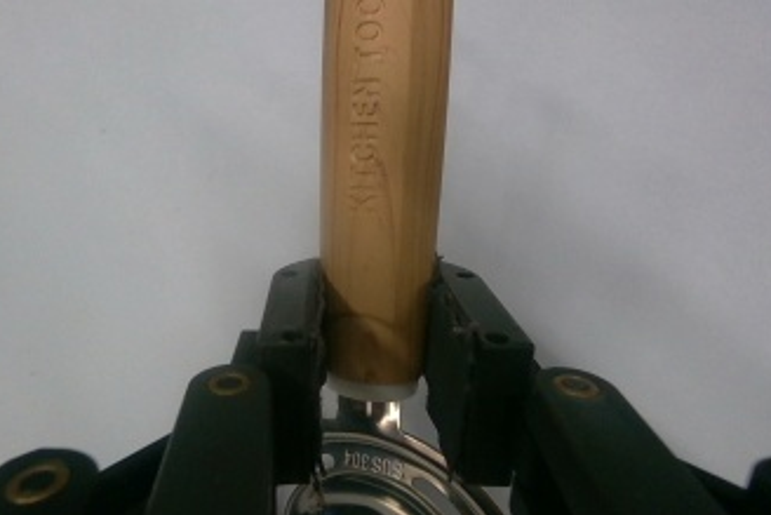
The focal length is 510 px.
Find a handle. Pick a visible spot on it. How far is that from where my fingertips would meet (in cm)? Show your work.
Where the fingertips would meet: pixel (361, 311), depth ≈ 11.2 cm
Handle: pixel (386, 64), depth ≈ 8.6 cm
Ahead = object depth - fingertip depth = 8.6 - 11.2 = -2.6 cm
Right of the fingertips ≈ 0.2 cm
Down from the fingertips ≈ -4.3 cm
Distance = √(ahead² + right² + down²) = √((-2.6)² + 0.2² + (-4.3)²) = 5.0 cm
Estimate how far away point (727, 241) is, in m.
0.16
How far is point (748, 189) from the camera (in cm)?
16.1
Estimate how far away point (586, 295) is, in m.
0.16
